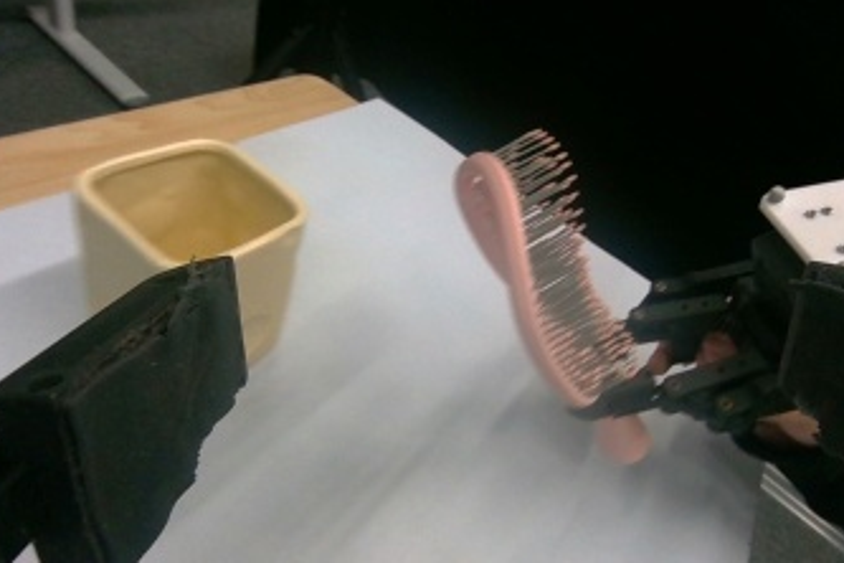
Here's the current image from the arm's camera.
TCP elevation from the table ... 220 mm
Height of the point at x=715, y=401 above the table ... 135 mm
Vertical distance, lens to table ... 292 mm
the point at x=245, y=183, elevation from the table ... 96 mm
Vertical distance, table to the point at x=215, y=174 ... 91 mm
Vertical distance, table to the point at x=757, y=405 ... 142 mm
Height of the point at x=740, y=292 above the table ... 161 mm
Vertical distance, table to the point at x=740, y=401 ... 141 mm
